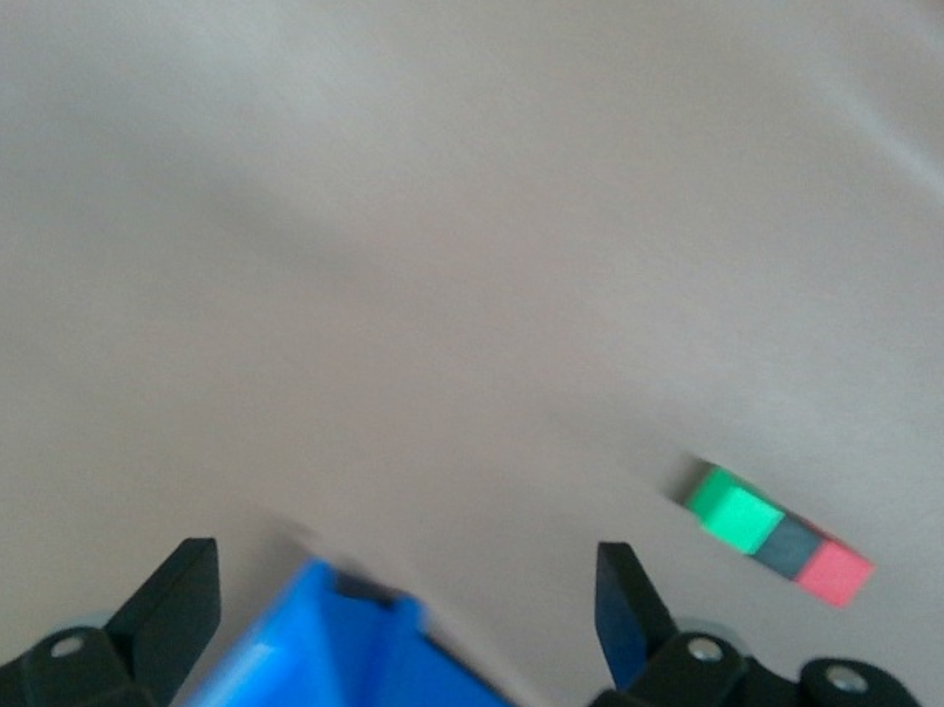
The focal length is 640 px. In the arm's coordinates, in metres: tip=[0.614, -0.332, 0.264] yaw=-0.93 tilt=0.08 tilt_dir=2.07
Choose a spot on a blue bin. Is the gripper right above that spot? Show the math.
Blue bin: at (332, 659)
Spot straight below the gripper: (464, 402)
Offset right in the picture ≈ -0.067 m
Offset up in the picture ≈ -0.122 m
Picture right, in the arm's axes = (cos(yaw), sin(yaw)) = (cos(-0.93), sin(-0.93)) = (0.598, -0.802)
Picture up, in the arm's axes = (-sin(yaw), cos(yaw)) = (0.802, 0.598)
Move = offset right × picture right + offset up × picture up = -0.067 × (0.598, -0.802) + (-0.122) × (0.802, 0.598) = (-0.138, -0.019) m
New position = tip + move = (0.614, -0.332) + (-0.138, -0.019) = (0.476, -0.351) m
Length of the move = √((-0.138)² + (-0.019)²) = 0.139 m
Lined up (within 0.02 m)? 0.139 ≥ 0.02, so no
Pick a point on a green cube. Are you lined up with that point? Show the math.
Green cube: at (729, 507)
Spot straight below the gripper: (464, 402)
Offset right in the picture ≈ 0.163 m
Offset up in the picture ≈ -0.061 m
Picture right, in the arm's axes = (cos(yaw), sin(yaw)) = (cos(-0.93), sin(-0.93)) = (0.598, -0.802)
Picture up, in the arm's axes = (-sin(yaw), cos(yaw)) = (0.802, 0.598)
Move = offset right × picture right + offset up × picture up = 0.163 × (0.598, -0.802) + (-0.061) × (0.802, 0.598) = (0.049, -0.167) m
New position = tip + move = (0.614, -0.332) + (0.049, -0.167) = (0.663, -0.499) m
Length of the move = √(0.049² + (-0.167)²) = 0.174 m
Lined up (within 0.02 m)? 0.174 ≥ 0.02, so no
